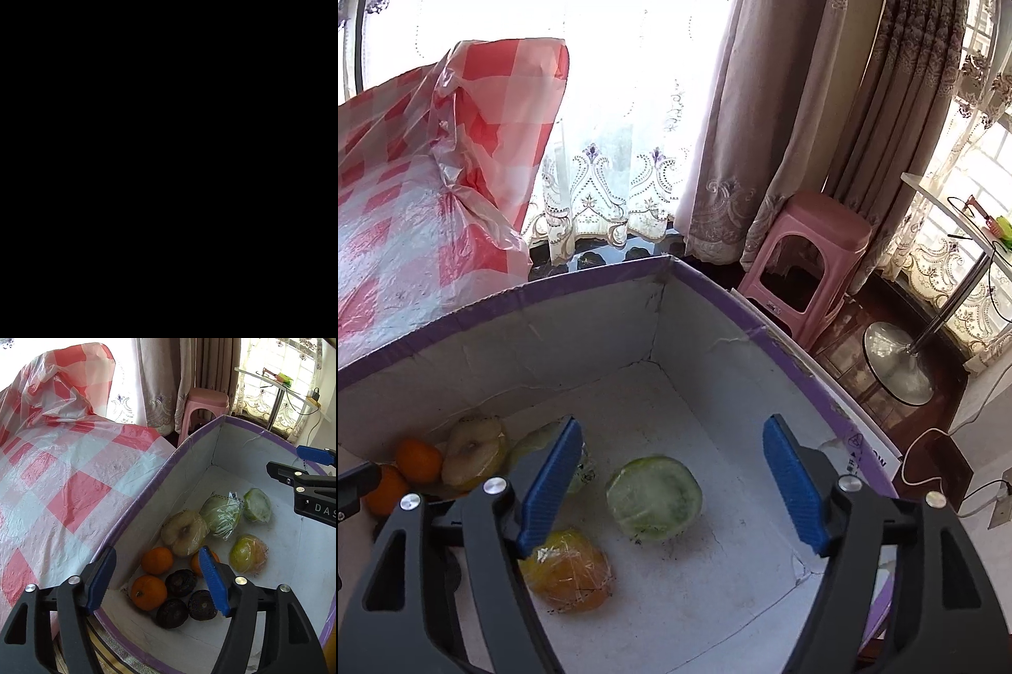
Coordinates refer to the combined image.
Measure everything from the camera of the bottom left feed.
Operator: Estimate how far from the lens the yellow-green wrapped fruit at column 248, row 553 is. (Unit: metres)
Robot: around 0.190 metres
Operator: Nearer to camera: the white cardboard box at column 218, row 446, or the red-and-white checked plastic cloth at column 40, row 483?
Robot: the red-and-white checked plastic cloth
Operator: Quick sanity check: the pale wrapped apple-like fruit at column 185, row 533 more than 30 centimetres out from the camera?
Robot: nope
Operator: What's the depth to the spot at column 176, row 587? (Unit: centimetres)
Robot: around 17.4 centimetres
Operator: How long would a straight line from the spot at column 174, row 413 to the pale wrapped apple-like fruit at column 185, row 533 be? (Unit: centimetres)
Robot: around 100.9 centimetres
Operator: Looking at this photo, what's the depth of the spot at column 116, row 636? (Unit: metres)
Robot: around 0.074 metres
